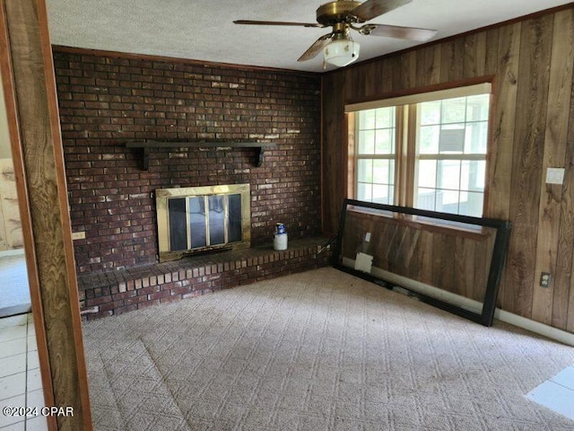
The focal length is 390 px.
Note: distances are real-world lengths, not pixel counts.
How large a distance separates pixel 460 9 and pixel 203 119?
2577 mm

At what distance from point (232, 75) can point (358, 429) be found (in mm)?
3596

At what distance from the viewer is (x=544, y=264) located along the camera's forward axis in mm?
3000

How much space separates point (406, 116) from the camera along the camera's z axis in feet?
12.9

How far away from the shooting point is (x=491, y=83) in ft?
10.5

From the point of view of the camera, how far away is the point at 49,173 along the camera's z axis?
55.6 inches

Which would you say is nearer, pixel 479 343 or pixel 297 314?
pixel 479 343

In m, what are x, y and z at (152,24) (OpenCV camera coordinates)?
(-0.99, -1.39, 2.87)

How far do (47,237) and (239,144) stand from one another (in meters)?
2.90

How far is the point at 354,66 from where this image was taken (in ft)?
14.4

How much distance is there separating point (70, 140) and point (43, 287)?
2526 mm

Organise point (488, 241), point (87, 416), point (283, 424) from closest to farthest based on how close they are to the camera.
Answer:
point (87, 416) < point (283, 424) < point (488, 241)

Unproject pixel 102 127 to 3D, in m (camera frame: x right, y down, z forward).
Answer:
(-1.72, -0.82, 3.66)

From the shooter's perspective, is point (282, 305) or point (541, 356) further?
point (282, 305)

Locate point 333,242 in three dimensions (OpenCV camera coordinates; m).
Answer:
(0.56, 0.33, 4.79)

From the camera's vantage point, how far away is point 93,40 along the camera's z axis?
3.23m

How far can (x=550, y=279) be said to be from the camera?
9.77 ft

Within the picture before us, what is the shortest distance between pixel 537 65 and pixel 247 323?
3.00 m

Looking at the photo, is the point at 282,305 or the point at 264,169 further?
the point at 264,169

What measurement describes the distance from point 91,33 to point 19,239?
87.0 inches

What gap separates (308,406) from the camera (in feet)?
7.39

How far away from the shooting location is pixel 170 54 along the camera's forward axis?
3.75 m

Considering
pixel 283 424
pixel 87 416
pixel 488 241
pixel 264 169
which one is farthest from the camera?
pixel 264 169
